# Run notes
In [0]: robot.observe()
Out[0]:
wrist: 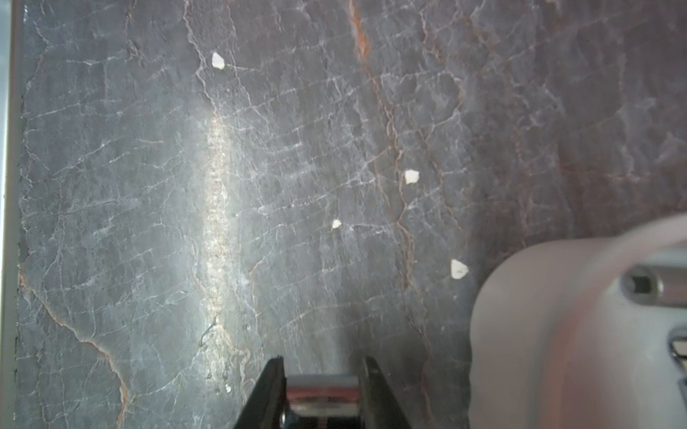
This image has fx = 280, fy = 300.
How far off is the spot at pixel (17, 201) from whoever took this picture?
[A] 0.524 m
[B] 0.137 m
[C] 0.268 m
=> B
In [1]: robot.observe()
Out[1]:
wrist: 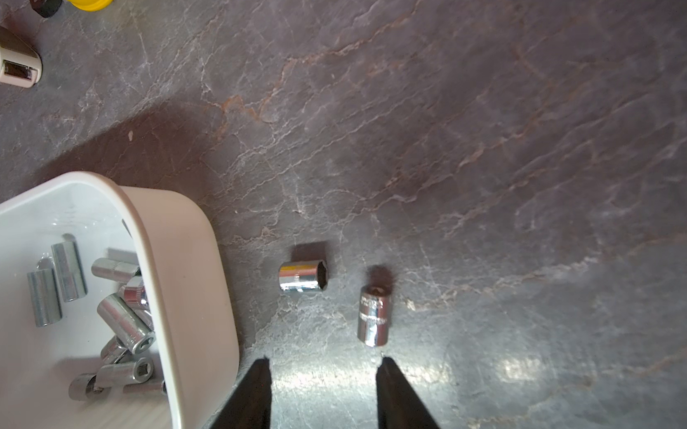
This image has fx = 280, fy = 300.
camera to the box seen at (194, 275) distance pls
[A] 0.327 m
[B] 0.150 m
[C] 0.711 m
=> B
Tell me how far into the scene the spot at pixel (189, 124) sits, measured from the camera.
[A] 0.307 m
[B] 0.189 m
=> B
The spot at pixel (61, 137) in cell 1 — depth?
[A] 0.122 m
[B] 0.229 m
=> B
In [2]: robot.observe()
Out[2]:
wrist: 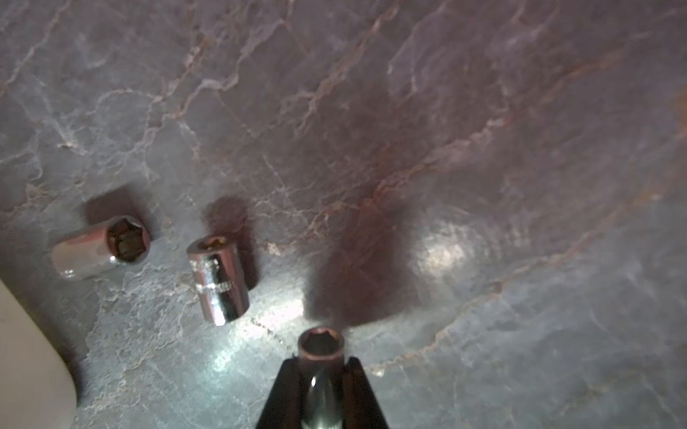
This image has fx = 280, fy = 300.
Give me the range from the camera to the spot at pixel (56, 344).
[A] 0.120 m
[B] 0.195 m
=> A
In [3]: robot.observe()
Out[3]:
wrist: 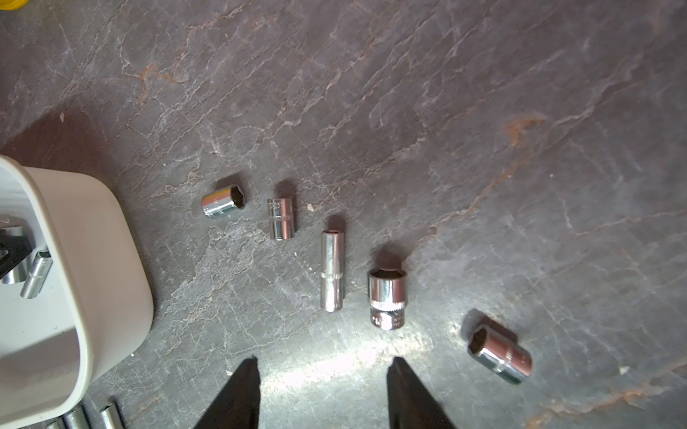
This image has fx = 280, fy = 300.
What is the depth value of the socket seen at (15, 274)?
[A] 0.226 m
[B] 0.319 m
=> A
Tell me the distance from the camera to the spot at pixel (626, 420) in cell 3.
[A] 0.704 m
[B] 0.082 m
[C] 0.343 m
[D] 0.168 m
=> D
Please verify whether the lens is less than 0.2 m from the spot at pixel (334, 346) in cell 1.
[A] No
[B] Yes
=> B
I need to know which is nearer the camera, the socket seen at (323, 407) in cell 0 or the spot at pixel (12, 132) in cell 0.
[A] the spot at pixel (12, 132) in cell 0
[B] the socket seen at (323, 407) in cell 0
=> B
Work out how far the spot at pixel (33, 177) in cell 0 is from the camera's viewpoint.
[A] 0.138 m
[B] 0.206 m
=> A
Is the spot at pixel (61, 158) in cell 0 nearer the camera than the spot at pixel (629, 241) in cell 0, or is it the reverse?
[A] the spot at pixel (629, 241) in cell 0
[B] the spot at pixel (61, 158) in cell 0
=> A
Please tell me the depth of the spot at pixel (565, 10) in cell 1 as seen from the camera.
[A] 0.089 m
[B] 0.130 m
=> B
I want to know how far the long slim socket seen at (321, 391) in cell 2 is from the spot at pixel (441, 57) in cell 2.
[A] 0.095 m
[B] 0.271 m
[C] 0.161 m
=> A
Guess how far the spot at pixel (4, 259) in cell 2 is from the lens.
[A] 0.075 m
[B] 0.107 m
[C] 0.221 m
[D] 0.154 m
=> B
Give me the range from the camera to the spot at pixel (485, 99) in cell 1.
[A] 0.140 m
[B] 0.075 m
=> A
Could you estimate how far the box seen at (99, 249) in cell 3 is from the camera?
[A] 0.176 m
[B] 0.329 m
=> A
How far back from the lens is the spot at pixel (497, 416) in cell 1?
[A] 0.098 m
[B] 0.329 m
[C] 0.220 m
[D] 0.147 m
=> D
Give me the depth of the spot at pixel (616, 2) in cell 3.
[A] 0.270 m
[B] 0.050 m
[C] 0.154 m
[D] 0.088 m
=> C
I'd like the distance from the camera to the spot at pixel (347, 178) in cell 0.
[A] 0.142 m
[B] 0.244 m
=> A
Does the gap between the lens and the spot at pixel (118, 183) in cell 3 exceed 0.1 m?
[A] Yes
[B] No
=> A
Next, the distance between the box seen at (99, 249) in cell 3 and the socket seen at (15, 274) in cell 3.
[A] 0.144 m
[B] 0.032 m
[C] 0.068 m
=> A
